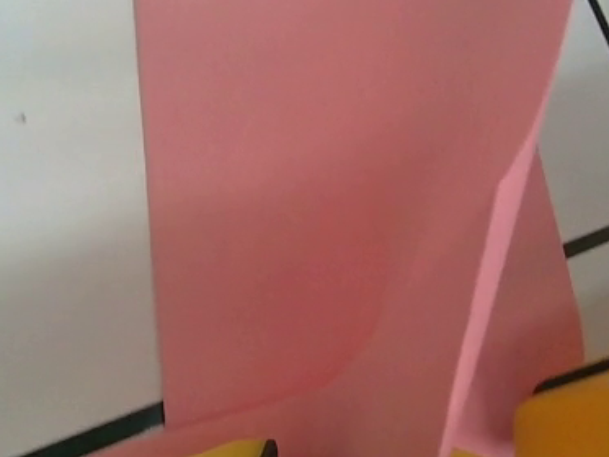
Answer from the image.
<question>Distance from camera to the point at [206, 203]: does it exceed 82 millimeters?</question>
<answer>yep</answer>
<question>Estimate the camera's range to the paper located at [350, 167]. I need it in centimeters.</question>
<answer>13.9</answer>
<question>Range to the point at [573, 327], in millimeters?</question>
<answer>147</answer>
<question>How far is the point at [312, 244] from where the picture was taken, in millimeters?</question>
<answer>130</answer>
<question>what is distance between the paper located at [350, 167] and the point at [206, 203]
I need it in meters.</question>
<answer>0.033</answer>
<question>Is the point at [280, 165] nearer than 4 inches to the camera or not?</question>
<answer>nope</answer>
